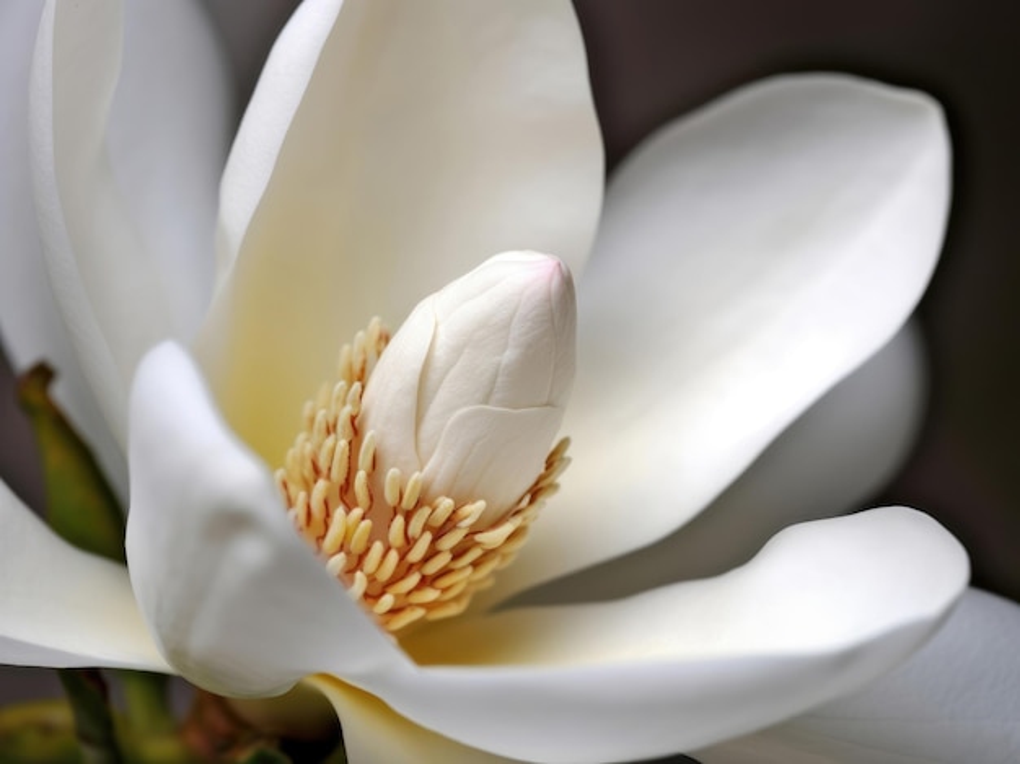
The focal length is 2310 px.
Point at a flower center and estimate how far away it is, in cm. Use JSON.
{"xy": [393, 522], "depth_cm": 26.2}
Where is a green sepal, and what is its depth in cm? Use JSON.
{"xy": [70, 474], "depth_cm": 26.6}
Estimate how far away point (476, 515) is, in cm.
26.1
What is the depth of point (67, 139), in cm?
25.4
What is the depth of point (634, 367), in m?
0.29
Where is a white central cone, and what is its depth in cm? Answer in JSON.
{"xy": [440, 442], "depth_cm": 25.9}
